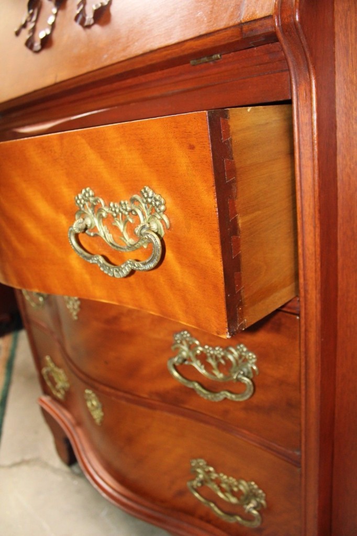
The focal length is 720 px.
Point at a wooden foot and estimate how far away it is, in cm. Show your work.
Pixel: (60, 440)
Edges: (42, 408), (72, 464)
Size in pixels = √((72 − 42)² + (464 − 408)²) = 64 px
Actual size ≈ 12.4 cm
Distance = focal length × actual size / size in pixels = 720 × 12.4 / 64 = 139.5 cm
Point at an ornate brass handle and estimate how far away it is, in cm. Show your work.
Pixel: (129, 223)
Edges: (72, 225), (168, 227)
Size in pixels = √((168 − 72)² + (227 − 225)²) = 96 px
Actual size ≈ 9.6 cm
Distance = focal length × actual size / size in pixels = 720 × 9.6 / 96 = 72.0 cm
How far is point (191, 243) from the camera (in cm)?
68.5
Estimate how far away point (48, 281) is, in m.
0.850
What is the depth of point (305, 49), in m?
0.668
